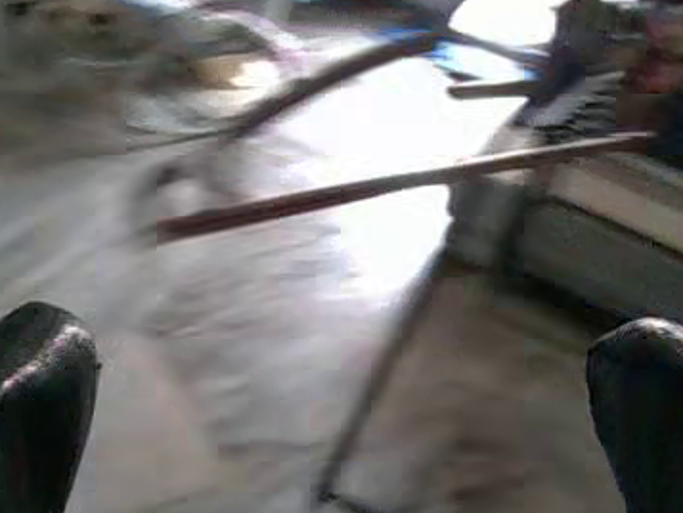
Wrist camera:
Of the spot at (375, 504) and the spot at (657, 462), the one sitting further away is the spot at (375, 504).
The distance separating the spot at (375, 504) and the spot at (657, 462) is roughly ninety-six centimetres.
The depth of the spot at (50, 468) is eight centimetres.
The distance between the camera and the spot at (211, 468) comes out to ninety-seven centimetres.
